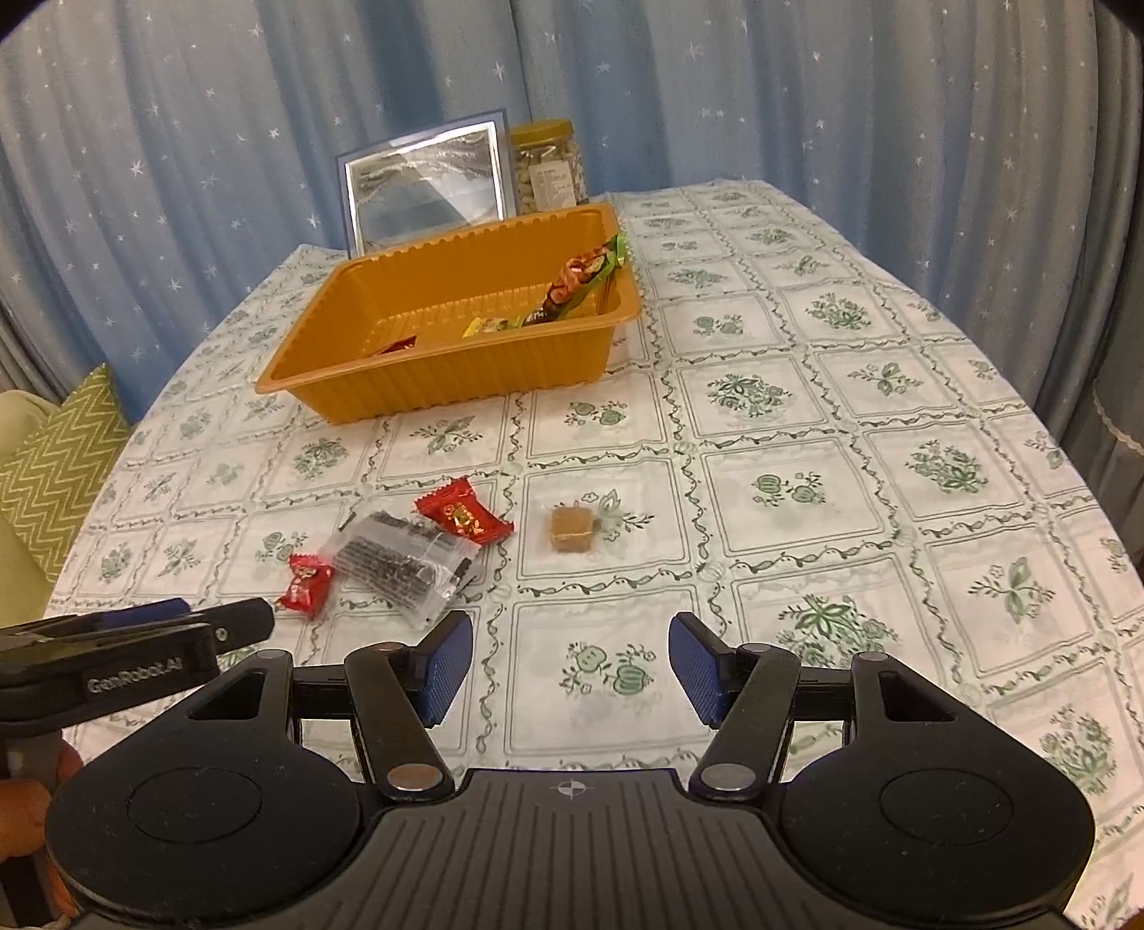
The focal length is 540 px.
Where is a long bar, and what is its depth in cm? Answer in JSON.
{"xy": [583, 276], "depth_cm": 33.9}
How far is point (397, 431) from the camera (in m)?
0.365
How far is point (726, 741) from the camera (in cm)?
6.4
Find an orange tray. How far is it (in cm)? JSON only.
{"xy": [444, 394], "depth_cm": 36.1}
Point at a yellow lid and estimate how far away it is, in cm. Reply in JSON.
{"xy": [543, 132], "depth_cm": 52.3}
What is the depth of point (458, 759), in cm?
19.8
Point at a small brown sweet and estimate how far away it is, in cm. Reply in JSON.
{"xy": [570, 531], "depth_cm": 26.1}
